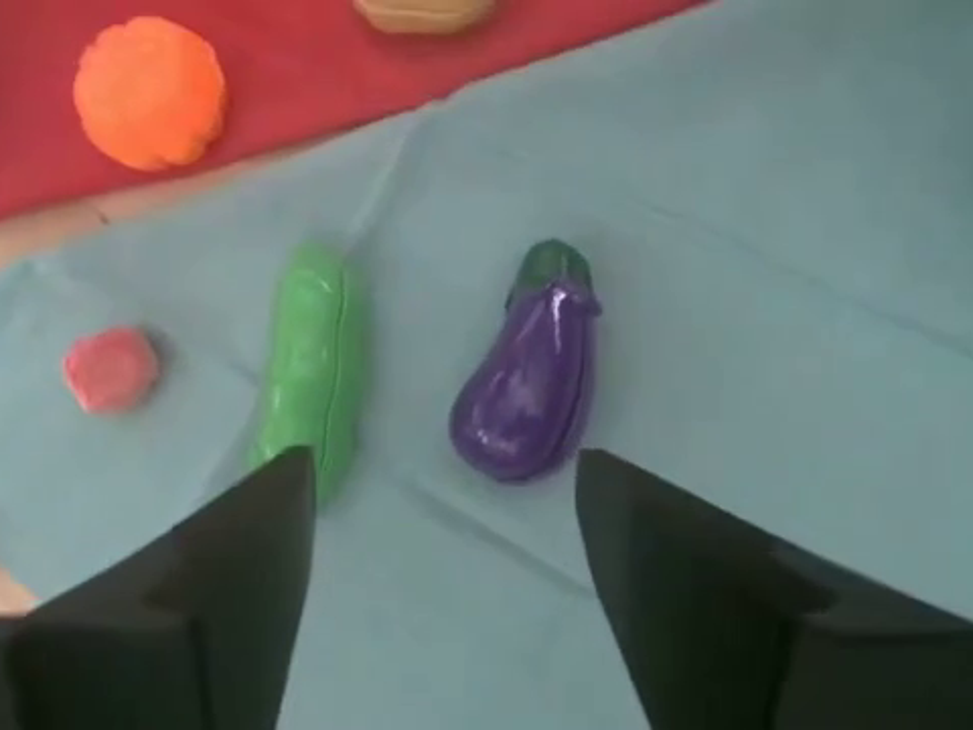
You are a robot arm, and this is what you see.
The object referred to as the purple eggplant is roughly 3 inches long.
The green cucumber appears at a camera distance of 8 inches.
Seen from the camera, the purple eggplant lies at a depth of 7 inches.
